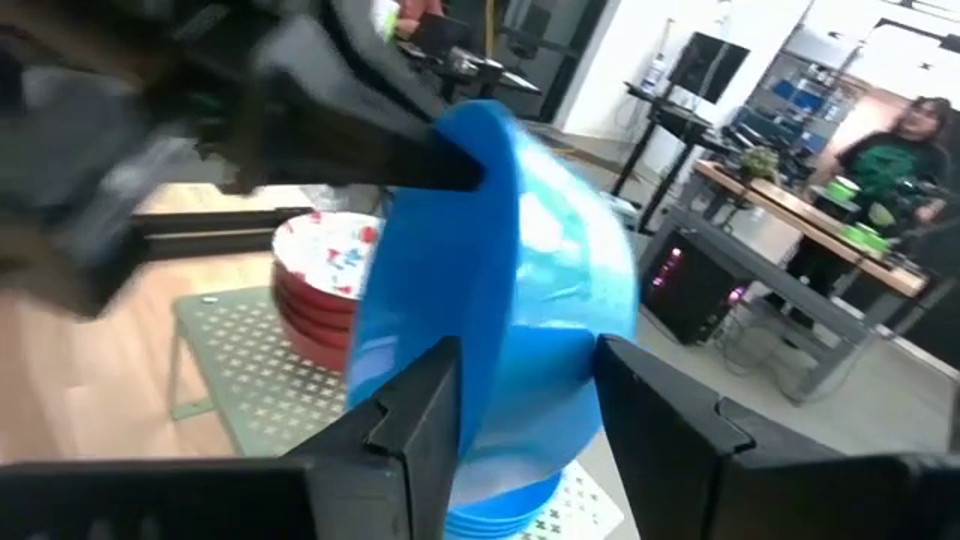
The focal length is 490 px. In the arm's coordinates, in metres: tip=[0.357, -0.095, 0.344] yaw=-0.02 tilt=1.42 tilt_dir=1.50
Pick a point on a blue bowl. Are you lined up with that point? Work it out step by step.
Blue bowl: pixel (501, 270)
Where the gripper would land if lowered straight down: (534, 352)
Gap right in the picture ≈ -0.013 m
Gap up in the picture ≈ 0.003 m
Picture right, in the arm's axes = (cos(yaw), sin(yaw)) = (cos(-0.02), sin(-0.02)) = (1.000, -0.020)
Picture up, in the arm's axes = (-sin(yaw), cos(yaw)) = (0.020, 1.000)
Move = gap right · picture right + gap up · picture up = -0.013 · (1.000, -0.020) + 0.003 · (0.020, 1.000) = (-0.013, 0.003) m
Goal = tip + move = (0.357, -0.095) + (-0.013, 0.003) = (0.344, -0.092) m
Length of the move = √((-0.013)² + 0.003²) = 0.013 m
Lined up (within 0.02 m)? 0.013 < 0.02, so yes
